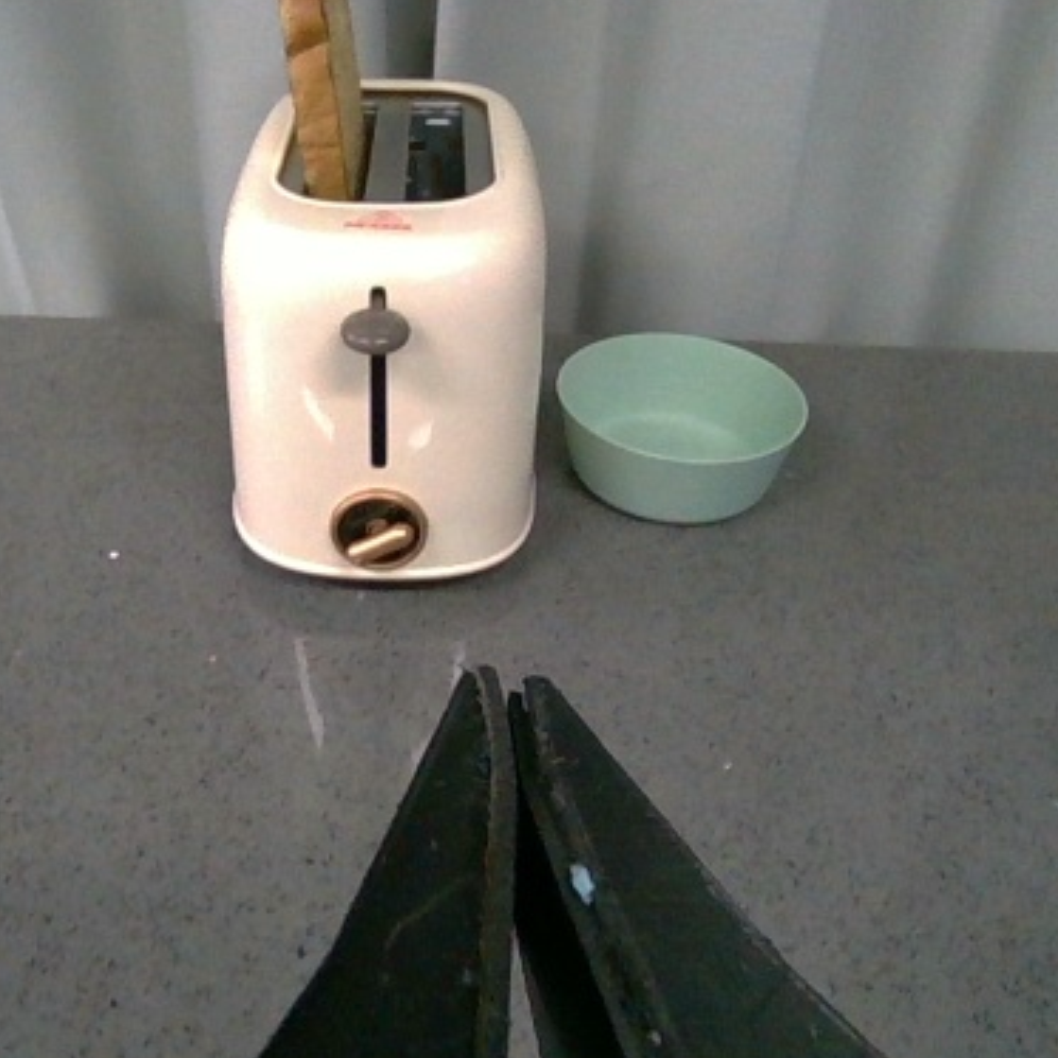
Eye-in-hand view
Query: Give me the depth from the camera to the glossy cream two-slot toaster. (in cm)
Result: 39.2
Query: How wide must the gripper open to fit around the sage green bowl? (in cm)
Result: 11.4
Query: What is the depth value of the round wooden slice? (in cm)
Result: 44.8
